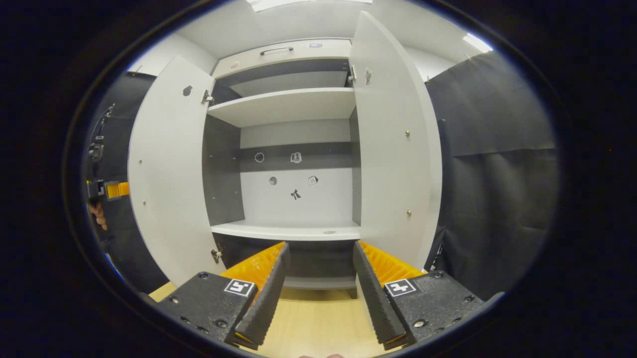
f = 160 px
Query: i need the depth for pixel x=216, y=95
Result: 36.3 centimetres
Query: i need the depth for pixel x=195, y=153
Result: 34.2 centimetres
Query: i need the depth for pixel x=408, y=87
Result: 11.1 centimetres
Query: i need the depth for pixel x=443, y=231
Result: 78.4 centimetres
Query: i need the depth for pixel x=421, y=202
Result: 12.2 centimetres
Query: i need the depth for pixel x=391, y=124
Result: 17.3 centimetres
